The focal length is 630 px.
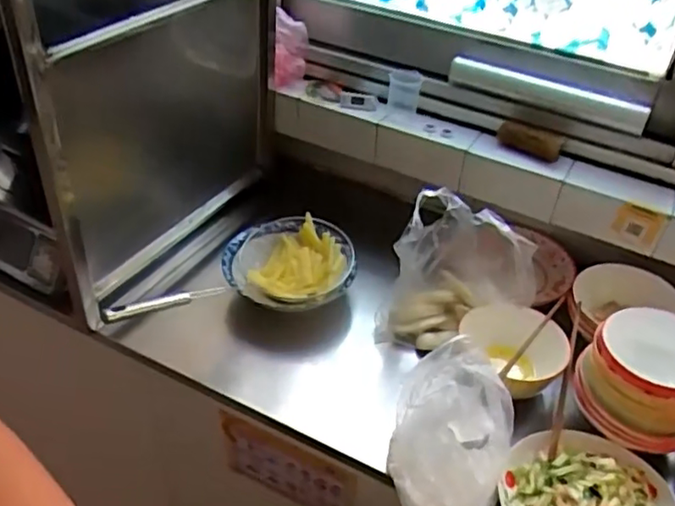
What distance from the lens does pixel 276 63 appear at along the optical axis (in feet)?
3.637

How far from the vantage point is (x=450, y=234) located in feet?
2.849

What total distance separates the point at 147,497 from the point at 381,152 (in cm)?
70.1

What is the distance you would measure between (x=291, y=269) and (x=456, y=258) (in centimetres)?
25.1

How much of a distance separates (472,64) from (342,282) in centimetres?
42.5

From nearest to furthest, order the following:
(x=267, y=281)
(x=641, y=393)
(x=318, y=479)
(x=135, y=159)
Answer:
1. (x=641, y=393)
2. (x=318, y=479)
3. (x=267, y=281)
4. (x=135, y=159)

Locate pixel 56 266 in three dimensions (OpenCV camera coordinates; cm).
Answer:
(-40.5, 2.0, 91.7)

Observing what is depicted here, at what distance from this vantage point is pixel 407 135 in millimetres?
1046

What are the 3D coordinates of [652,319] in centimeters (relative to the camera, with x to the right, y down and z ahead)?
(39.1, 8.2, 76.8)

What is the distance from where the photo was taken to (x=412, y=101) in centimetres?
108.0

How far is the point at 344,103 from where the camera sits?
1.083 m

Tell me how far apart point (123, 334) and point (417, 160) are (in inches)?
21.36

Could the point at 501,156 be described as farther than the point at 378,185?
No

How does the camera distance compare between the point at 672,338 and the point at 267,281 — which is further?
the point at 267,281

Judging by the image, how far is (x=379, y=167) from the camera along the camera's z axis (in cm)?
112.4

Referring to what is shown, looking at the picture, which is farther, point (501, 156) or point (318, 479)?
point (501, 156)

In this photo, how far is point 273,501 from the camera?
0.931 metres

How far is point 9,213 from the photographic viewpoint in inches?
38.10

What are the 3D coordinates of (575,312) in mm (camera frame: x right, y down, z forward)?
(347, 87, 905)

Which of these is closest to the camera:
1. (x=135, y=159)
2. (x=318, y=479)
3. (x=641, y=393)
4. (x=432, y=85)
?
(x=641, y=393)

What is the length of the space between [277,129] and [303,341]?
441 millimetres

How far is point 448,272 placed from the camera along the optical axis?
935 millimetres

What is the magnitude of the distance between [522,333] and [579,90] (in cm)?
39.1
